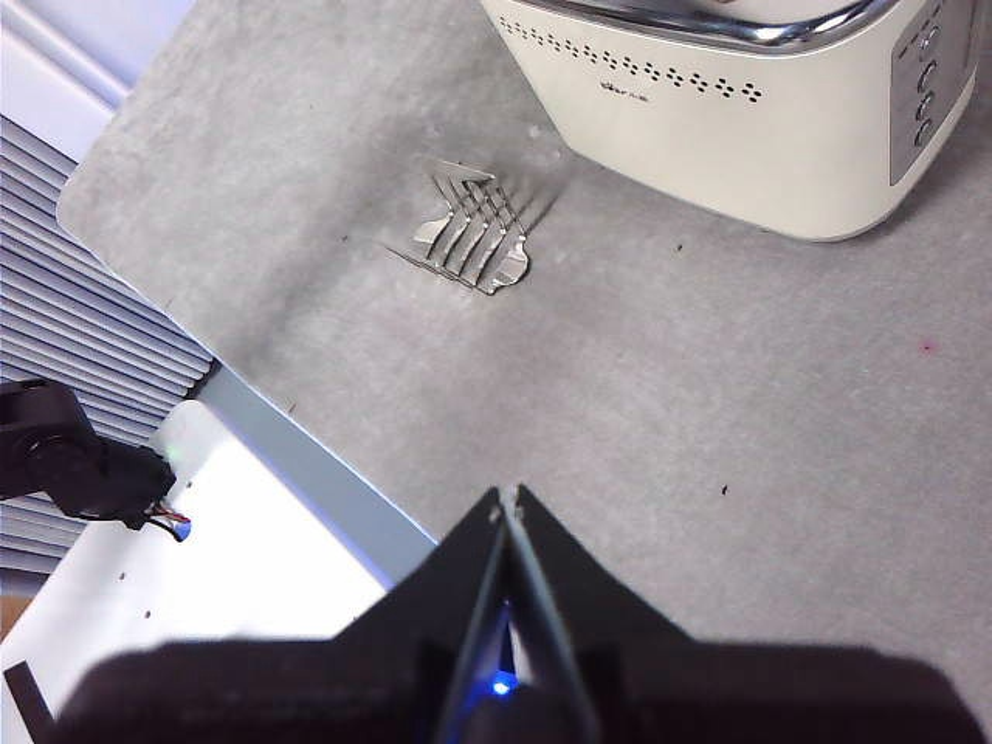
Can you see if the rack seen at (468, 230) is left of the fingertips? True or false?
True
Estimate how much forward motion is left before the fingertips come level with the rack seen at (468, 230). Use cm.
Only counting the approach direction, the rack seen at (468, 230) is forward of the fingertip plane by 45 cm.
